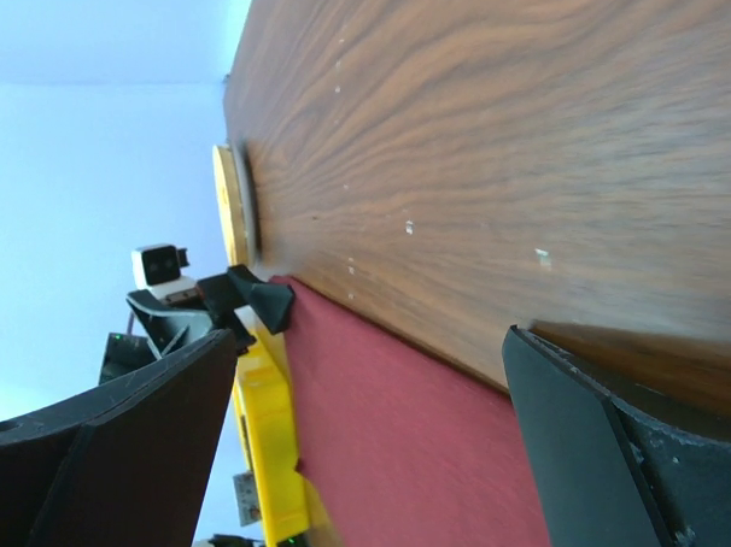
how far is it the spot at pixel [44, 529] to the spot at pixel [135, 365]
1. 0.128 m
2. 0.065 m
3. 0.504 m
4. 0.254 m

3

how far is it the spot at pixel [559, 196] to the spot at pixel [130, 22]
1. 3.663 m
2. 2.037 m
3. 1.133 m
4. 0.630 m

4

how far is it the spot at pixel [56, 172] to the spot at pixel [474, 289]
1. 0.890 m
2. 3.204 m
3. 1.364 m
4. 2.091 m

1

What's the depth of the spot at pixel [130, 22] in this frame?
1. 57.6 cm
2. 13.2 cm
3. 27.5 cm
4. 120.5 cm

1

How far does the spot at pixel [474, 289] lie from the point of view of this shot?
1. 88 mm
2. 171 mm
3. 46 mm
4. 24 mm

2

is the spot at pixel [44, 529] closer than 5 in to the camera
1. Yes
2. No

1

